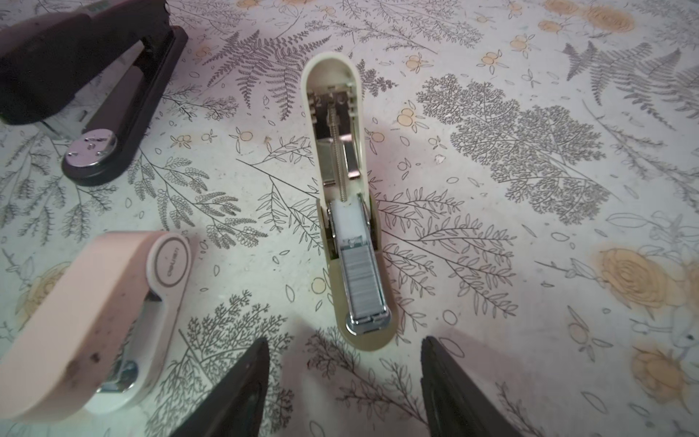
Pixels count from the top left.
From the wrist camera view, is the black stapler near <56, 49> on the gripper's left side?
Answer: Yes.
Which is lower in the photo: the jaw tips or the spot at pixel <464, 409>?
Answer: The spot at pixel <464, 409>.
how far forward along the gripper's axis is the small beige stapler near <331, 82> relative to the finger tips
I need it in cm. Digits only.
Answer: 3.8
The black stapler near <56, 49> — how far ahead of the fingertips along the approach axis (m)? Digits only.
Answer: 0.082
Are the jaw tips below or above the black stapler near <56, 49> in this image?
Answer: Below.
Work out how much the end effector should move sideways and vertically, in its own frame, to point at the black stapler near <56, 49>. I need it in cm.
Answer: left 14.1 / up 10.0
